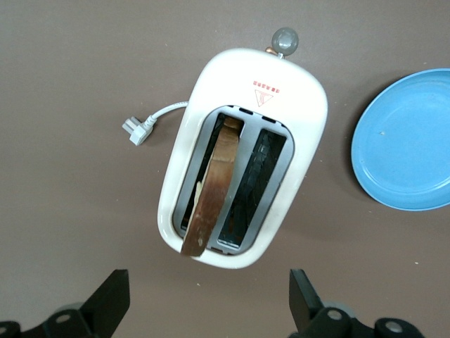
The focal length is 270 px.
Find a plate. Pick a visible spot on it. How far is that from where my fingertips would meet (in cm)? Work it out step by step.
Where the fingertips would meet: pixel (210, 275), depth ≈ 16.4 cm
Plate: pixel (401, 144), depth ≈ 39.0 cm
Forward = object depth − fingertip depth = 39.0 − 16.4 = 22.6 cm
Right of the fingertips ≈ 26.2 cm
Down from the fingertips ≈ -10.3 cm
Distance = √(forward² + right² + down²) = √(22.6² + 26.2² + (-10.3)²) = 36.1 cm
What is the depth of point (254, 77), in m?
0.233
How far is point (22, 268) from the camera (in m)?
0.526
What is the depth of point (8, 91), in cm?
42.0
